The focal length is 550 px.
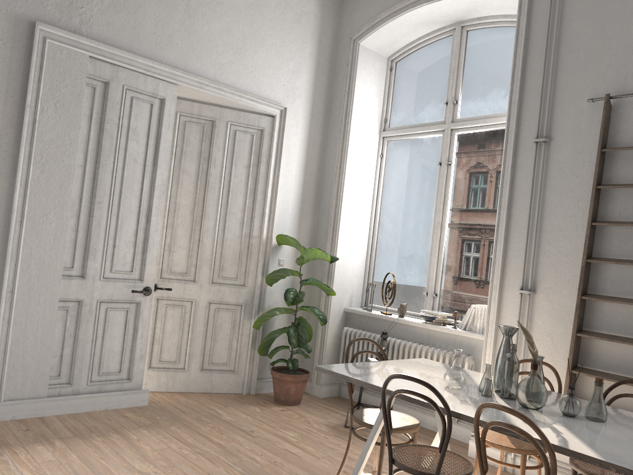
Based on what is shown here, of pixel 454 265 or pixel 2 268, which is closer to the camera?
pixel 2 268

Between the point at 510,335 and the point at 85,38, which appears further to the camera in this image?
the point at 85,38

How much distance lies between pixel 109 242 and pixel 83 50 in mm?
1515

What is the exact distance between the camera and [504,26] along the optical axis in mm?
5120

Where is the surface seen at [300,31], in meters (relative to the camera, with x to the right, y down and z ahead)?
(-0.16, -2.20, 5.71)

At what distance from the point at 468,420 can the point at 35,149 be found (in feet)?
11.6

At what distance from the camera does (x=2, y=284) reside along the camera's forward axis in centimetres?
394

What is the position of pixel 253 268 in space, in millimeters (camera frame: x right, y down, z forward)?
(-636, 260, 5504)

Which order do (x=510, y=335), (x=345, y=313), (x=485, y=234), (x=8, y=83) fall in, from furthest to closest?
(x=345, y=313)
(x=485, y=234)
(x=8, y=83)
(x=510, y=335)

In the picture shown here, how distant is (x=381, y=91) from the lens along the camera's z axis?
6054 mm

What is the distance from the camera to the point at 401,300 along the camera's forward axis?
224 inches

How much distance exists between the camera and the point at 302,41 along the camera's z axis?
574cm

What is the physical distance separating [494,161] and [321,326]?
239 cm

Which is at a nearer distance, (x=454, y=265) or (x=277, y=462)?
(x=277, y=462)

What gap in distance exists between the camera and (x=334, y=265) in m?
5.73

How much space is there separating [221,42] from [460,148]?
2.48 meters

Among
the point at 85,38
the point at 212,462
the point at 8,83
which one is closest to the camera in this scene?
the point at 212,462

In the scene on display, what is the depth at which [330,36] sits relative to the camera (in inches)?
236

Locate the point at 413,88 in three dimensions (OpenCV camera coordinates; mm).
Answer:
(1038, -1641, 5842)

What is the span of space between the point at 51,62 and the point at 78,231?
4.24ft

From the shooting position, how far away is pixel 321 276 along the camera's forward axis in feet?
19.2

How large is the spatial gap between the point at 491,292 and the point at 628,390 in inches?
45.9

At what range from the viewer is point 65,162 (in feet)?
13.9
